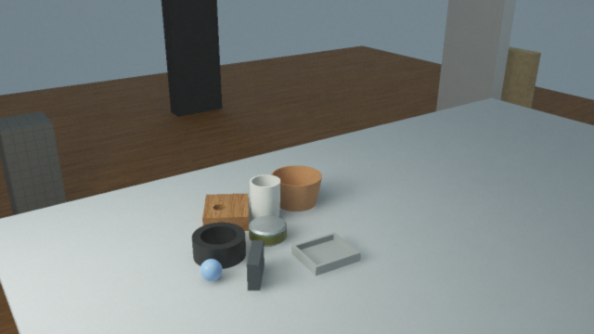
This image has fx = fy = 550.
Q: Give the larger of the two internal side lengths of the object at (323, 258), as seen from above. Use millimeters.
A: 98
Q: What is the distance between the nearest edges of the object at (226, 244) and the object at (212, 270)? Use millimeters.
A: 13
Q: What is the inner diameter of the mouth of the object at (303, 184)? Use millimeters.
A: 120
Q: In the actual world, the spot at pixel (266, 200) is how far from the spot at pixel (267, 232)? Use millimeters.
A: 97
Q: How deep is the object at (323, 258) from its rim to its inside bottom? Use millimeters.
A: 14
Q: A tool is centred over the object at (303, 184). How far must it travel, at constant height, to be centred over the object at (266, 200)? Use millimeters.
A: 114
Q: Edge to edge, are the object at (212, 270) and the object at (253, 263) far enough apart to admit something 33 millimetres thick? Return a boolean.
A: True
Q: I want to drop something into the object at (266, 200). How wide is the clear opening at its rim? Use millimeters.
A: 63
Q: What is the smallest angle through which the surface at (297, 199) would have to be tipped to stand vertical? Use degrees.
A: 10
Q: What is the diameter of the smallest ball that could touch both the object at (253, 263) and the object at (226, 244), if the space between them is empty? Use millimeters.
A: 27
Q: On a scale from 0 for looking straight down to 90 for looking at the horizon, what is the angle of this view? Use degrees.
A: 67
